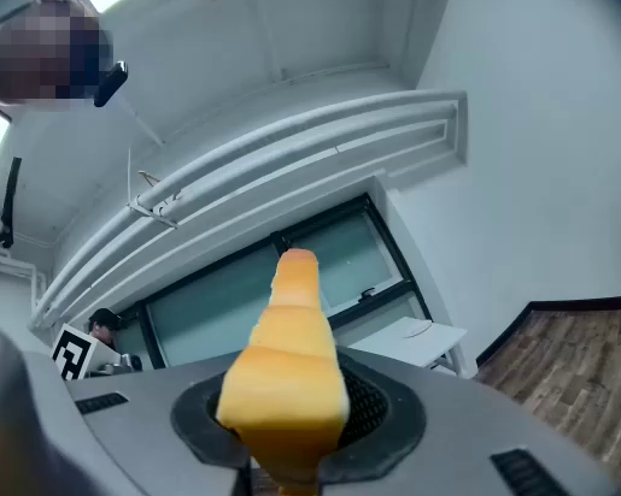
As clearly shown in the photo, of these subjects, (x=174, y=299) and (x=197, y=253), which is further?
(x=174, y=299)

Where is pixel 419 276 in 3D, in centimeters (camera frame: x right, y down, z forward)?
(85.4, 21.3, 131.0)

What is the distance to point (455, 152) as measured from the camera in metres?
1.40

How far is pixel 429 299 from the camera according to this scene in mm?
1255

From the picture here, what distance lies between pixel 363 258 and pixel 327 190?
0.64 m

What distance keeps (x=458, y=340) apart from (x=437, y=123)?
1775mm

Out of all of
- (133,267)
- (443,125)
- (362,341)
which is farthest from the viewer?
(443,125)

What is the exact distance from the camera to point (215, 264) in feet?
5.03

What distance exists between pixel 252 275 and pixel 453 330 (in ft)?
4.76

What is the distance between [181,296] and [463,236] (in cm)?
255.0

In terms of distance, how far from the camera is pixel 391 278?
1485 mm

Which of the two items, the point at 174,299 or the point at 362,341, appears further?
the point at 174,299

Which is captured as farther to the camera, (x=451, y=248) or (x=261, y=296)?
(x=261, y=296)

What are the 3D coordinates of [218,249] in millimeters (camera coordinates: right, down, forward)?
(-719, 8, 1331)

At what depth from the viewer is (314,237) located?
158.4cm

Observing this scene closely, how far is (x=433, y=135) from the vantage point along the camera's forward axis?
1446mm

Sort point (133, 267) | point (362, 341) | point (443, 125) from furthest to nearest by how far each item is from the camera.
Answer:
point (443, 125)
point (133, 267)
point (362, 341)

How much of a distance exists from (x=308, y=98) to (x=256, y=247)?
1.50 meters

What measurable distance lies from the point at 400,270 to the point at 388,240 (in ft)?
0.90

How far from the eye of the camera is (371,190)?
58.57 inches

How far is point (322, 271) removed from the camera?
1.52 m

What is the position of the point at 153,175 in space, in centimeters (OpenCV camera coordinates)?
(-148.7, -72.9, 135.1)

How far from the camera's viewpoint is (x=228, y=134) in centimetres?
140.8
